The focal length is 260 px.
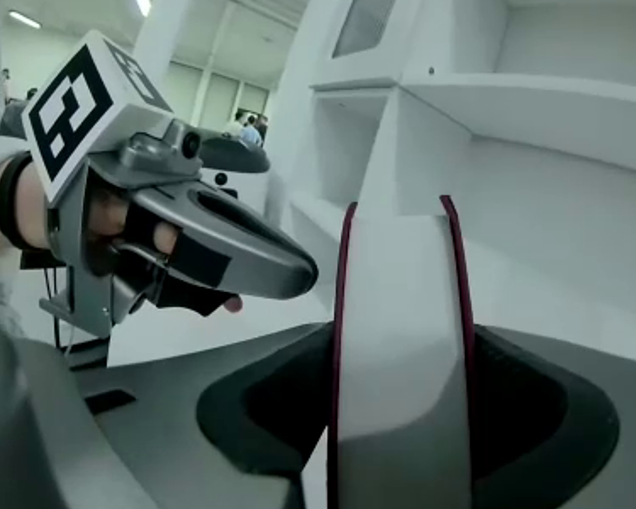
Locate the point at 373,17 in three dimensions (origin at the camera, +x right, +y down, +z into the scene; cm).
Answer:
(6.7, -41.1, 33.0)

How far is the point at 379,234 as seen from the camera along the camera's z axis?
9.8cm

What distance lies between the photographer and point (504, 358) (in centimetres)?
5.9

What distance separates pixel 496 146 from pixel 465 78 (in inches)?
9.79

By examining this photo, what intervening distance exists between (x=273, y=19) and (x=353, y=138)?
2947mm

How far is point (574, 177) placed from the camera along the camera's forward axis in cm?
25.6

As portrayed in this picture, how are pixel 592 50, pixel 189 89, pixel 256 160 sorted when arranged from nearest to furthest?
pixel 592 50, pixel 256 160, pixel 189 89

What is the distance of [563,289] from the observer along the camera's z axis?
29.1 centimetres

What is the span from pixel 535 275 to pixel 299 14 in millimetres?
3159

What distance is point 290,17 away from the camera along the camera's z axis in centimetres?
223.3

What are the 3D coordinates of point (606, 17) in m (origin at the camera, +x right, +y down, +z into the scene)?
(0.451, -0.393, 0.127)

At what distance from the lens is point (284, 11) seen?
6.915 ft

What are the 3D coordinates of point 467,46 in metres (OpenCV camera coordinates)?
(0.233, -0.356, 0.296)

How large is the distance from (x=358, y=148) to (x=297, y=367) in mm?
618

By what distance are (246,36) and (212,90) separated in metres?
2.946

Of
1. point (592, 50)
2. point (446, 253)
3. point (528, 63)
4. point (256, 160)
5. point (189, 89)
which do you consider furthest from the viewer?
point (189, 89)

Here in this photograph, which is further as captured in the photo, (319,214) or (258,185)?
(258,185)

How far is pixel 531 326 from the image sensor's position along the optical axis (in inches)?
13.52

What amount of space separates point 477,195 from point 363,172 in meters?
0.317

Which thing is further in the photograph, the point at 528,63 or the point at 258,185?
the point at 258,185

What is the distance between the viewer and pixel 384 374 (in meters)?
0.081

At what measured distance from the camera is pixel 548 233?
12.07 inches
